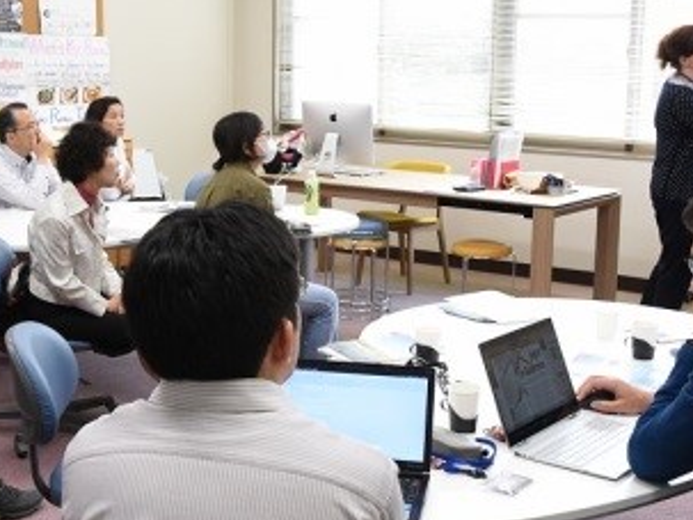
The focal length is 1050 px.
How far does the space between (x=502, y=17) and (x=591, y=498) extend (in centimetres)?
560

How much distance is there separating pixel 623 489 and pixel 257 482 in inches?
37.8

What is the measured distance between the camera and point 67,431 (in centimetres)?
412

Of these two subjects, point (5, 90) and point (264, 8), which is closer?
point (5, 90)

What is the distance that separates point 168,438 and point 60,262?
2738 millimetres

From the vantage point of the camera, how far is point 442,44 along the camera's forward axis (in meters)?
7.36

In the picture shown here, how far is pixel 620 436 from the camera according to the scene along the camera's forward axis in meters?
2.19

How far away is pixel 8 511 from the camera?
3.33 meters

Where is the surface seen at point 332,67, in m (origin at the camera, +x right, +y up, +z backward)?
(-0.11, 1.45, -7.91)

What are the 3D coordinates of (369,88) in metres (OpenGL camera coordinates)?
(0.17, 1.27, -7.76)

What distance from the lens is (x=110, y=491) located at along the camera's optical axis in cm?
125

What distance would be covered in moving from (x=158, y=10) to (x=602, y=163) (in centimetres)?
334

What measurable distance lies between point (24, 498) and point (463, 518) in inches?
80.3

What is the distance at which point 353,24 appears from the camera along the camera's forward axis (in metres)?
7.75

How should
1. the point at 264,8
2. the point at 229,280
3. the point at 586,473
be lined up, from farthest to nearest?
the point at 264,8, the point at 586,473, the point at 229,280

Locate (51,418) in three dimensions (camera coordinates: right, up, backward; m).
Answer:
(-0.71, -0.38, -2.50)

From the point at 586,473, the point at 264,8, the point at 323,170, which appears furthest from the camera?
the point at 264,8

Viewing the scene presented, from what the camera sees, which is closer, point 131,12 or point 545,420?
point 545,420

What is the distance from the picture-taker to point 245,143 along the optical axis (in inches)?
162

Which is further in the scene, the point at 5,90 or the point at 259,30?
the point at 259,30

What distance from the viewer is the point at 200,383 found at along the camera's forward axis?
1.30m

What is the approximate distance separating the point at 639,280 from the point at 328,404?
17.0ft

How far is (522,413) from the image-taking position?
86.1 inches
